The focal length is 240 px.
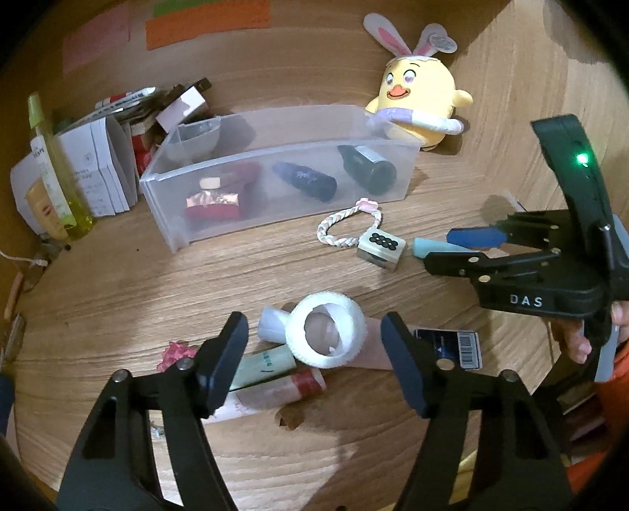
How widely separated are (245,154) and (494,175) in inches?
15.64

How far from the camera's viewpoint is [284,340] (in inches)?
5.15

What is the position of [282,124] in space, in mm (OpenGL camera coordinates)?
(-44, 177, -295)

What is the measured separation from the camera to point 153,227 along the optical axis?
0.732 ft

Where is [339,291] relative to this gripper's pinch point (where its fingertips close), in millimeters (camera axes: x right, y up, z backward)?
(18, 8, -43)

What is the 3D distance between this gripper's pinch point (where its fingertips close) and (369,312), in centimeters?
4.9

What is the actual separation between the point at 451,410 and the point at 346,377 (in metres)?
0.086

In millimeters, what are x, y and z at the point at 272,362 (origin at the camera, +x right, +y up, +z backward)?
(-23, -59, -121)

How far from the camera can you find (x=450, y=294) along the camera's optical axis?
0.556 feet

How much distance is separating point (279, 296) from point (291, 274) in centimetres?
2.2

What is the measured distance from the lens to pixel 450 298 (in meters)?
0.167

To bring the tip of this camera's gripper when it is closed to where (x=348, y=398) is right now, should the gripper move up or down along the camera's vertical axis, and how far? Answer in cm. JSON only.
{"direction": "down", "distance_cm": 4.8}

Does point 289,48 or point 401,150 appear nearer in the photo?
point 401,150

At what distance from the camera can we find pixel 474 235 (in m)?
0.180

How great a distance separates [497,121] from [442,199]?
20.8 centimetres

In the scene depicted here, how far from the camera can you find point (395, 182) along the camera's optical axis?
0.773 ft

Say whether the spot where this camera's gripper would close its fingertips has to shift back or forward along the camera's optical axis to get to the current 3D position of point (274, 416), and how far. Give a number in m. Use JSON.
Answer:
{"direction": "back", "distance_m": 0.019}

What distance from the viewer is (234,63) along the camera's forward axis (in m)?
0.290

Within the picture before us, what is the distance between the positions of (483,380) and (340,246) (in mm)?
155

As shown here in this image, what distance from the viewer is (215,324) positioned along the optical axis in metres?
0.151

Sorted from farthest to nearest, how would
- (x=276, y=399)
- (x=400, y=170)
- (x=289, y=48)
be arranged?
(x=289, y=48), (x=400, y=170), (x=276, y=399)

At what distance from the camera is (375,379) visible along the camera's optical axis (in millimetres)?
127

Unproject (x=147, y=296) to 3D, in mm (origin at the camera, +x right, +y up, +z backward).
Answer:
(-138, -35, -163)

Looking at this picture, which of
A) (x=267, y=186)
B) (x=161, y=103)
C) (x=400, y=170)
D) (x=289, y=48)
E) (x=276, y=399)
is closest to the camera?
(x=276, y=399)

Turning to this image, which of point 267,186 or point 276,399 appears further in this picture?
point 267,186

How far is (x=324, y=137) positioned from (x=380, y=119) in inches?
3.86

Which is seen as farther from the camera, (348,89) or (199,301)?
(348,89)
